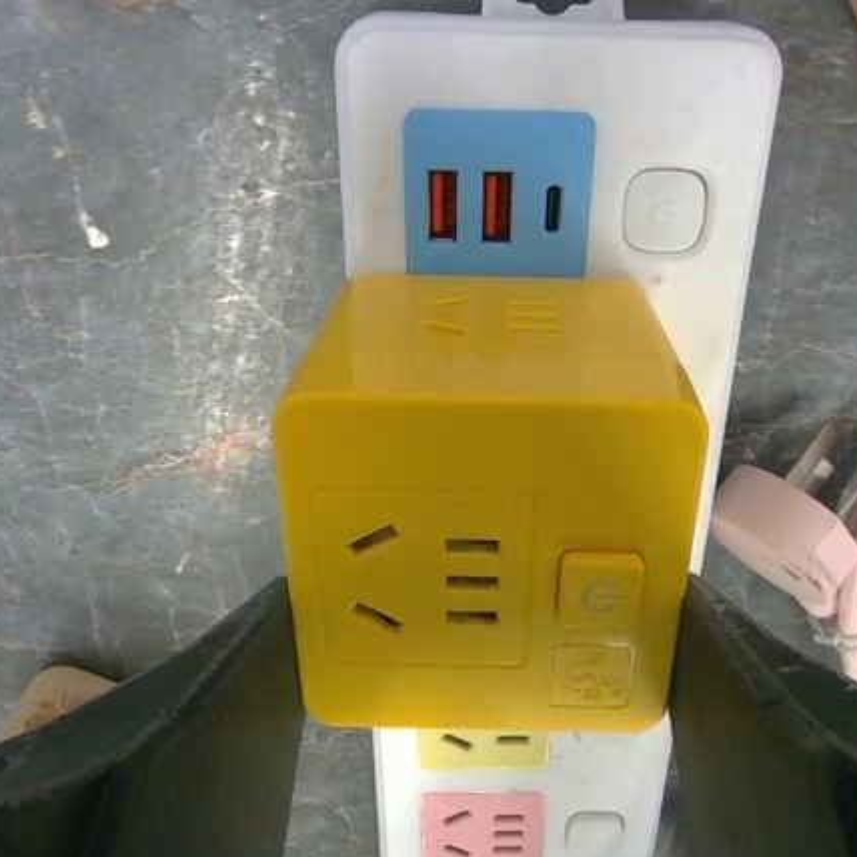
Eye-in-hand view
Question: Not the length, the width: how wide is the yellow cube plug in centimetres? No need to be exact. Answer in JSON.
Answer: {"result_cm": 6}

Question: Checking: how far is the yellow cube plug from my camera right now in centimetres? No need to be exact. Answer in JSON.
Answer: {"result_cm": 11}

